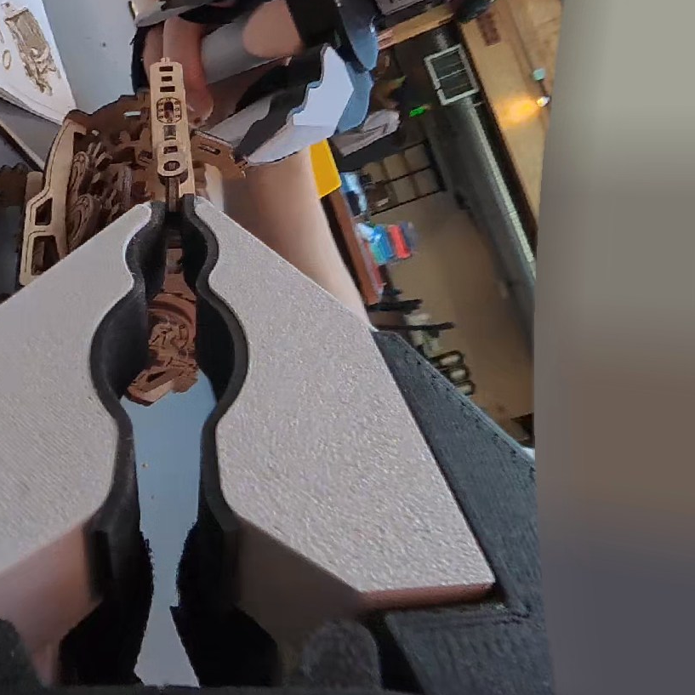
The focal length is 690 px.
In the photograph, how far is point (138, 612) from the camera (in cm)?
22.9

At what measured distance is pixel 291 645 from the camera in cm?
7.8

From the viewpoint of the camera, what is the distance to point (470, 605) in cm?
7.2

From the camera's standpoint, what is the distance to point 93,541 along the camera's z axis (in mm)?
69

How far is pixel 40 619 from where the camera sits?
0.223 feet
